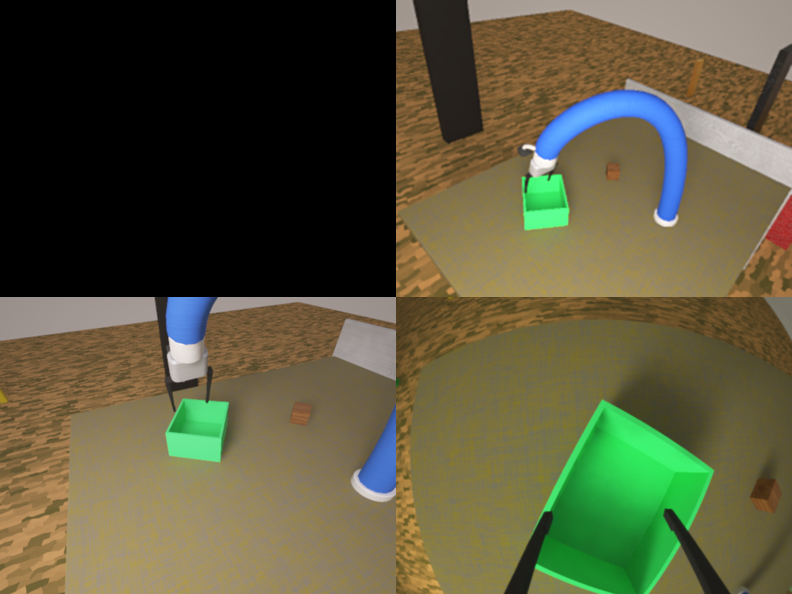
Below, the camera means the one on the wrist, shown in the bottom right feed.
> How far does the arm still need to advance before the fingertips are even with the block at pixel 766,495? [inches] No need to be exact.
3 in.
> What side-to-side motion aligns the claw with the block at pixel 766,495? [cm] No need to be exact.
33 cm right.
